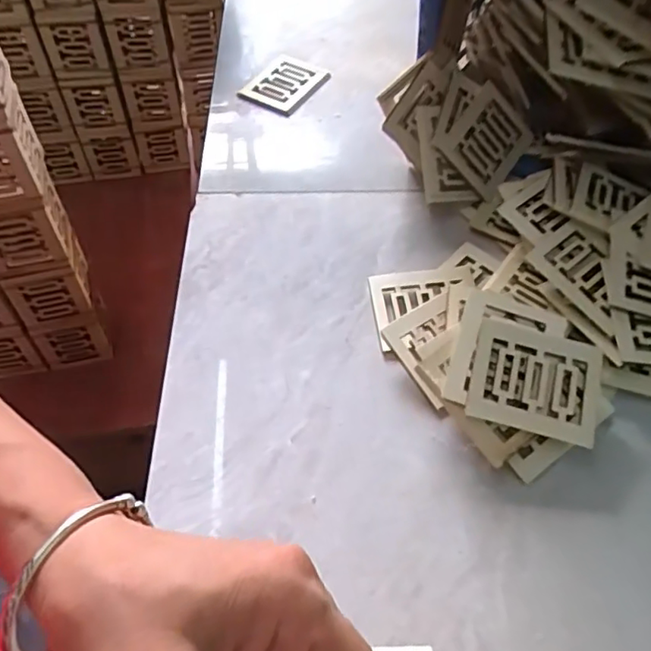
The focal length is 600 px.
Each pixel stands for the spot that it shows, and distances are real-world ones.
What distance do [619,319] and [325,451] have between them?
221 millimetres

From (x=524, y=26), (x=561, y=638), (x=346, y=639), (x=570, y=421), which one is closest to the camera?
(x=346, y=639)

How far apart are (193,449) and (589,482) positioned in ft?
0.836

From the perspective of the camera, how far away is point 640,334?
40.9 cm

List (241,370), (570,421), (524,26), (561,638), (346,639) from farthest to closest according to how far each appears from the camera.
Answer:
(524,26), (241,370), (570,421), (561,638), (346,639)

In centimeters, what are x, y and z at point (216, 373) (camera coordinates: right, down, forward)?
(-7.7, 3.4, 42.4)

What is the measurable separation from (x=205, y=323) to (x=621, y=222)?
12.39 inches

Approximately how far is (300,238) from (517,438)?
23.7 centimetres

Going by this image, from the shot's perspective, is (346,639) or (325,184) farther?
(325,184)

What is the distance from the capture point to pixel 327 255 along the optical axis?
487 millimetres

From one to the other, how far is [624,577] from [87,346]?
0.568m

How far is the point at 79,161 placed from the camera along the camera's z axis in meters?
0.847

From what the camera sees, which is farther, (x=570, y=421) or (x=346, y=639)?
(x=570, y=421)

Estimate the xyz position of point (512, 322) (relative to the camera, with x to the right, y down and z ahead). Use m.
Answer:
(0.124, -0.002, 0.395)

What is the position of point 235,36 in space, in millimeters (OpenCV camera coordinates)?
(-100, -320, 661)

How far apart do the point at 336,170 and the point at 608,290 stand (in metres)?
0.256

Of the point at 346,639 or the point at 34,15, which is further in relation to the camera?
the point at 34,15

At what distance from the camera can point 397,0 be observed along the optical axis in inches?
25.84

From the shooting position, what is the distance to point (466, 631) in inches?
12.96

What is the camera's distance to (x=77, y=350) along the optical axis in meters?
0.678

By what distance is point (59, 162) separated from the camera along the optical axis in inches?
33.27

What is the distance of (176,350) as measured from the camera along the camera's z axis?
432 mm

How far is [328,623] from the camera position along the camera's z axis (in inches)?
6.91
